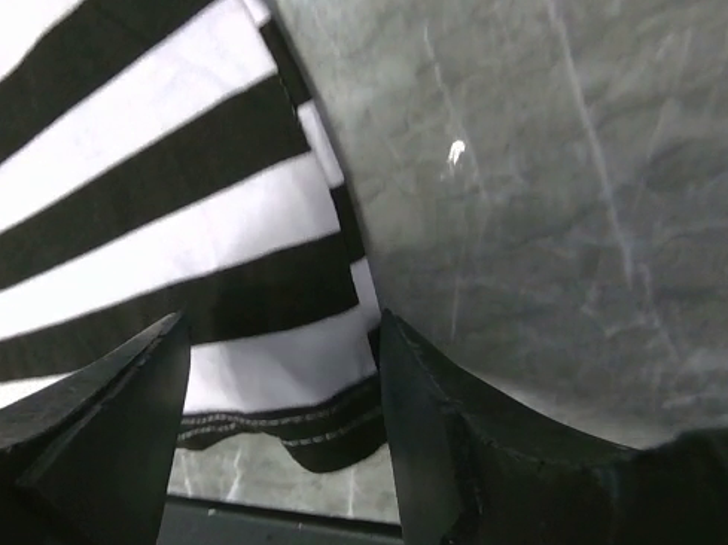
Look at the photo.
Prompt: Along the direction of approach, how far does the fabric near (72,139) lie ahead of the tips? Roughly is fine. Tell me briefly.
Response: Roughly 52 mm ahead of the tips.

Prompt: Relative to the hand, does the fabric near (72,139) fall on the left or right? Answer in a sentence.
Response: For the fabric near (72,139), it's left.

